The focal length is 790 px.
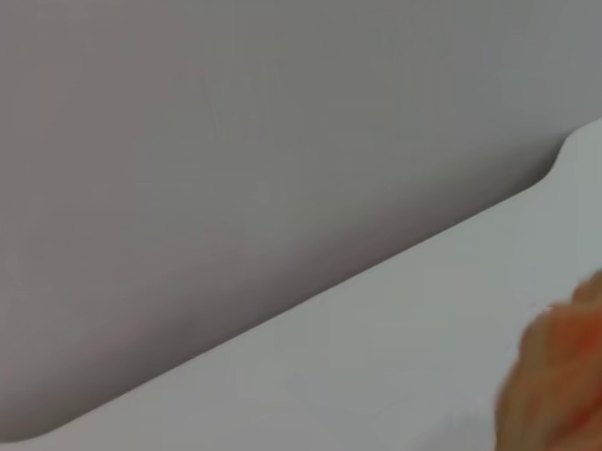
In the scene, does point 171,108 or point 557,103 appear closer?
point 171,108

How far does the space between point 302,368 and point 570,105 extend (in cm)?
24.1

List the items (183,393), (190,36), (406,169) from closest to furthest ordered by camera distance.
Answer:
(190,36) < (183,393) < (406,169)

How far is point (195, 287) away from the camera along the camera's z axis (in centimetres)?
41.7

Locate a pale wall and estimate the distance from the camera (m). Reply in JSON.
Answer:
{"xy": [197, 60], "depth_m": 0.338}

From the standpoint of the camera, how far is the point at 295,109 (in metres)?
0.38

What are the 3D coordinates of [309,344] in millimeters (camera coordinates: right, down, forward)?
(4, 61, 410)

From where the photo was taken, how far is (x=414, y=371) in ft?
1.28

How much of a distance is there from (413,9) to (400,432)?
0.659 ft

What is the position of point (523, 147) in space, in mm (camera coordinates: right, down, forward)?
(138, -49, 495)

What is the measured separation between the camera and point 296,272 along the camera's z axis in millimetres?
452

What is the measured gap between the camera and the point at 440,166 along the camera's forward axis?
1.523 ft

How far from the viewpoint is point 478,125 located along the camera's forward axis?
1.513 ft

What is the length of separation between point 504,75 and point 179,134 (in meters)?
0.20

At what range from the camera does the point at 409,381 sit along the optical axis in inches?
15.24

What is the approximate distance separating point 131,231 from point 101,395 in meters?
0.11

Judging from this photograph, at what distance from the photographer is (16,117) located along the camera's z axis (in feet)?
1.02

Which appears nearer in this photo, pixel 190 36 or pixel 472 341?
pixel 190 36
